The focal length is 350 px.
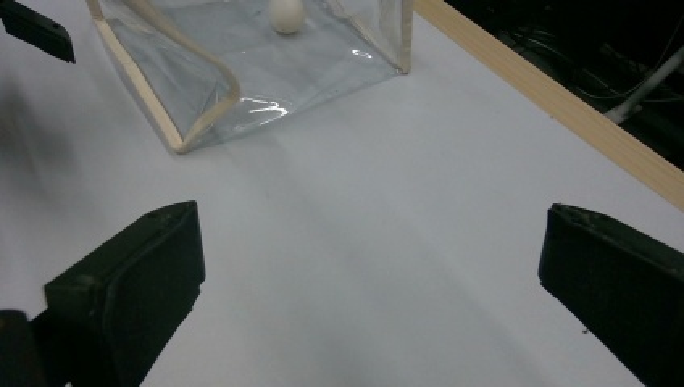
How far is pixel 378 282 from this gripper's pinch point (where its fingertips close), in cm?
13.8

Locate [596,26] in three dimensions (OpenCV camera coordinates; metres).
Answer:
(0.960, -0.628, 1.312)

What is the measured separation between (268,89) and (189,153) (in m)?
0.100

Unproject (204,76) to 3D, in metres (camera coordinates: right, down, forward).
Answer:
(-0.130, -0.110, 0.331)

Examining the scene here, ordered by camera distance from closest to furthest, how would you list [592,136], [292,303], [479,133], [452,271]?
[292,303]
[452,271]
[479,133]
[592,136]

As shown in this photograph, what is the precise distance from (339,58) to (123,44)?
21.3 centimetres

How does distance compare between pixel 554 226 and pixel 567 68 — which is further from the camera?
pixel 567 68

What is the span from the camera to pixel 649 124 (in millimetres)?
1378

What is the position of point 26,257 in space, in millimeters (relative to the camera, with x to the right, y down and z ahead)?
(-197, 40, 218)

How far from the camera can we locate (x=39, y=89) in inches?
11.66

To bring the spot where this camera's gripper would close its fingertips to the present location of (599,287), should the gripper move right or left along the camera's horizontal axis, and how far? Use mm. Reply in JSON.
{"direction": "right", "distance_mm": 46}

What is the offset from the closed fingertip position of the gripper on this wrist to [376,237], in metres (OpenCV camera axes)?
(0.017, 0.026, 0.145)

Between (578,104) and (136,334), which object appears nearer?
(136,334)

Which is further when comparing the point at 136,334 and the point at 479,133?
the point at 479,133

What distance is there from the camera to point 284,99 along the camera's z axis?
327mm

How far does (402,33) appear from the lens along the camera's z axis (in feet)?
1.106

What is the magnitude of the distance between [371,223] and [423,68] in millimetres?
209

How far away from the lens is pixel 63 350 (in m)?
0.055

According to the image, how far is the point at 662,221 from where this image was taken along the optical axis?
0.988ft

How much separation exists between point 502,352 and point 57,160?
34.1cm

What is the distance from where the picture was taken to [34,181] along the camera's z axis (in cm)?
24.8

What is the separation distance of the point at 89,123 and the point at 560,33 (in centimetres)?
185.9

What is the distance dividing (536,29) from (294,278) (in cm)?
197.2

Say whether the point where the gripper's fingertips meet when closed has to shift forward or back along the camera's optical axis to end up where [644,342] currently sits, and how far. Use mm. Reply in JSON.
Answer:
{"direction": "back", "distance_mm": 47}

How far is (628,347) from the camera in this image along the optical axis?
69mm

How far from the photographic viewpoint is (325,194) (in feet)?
0.896

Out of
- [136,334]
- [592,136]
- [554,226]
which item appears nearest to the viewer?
[136,334]
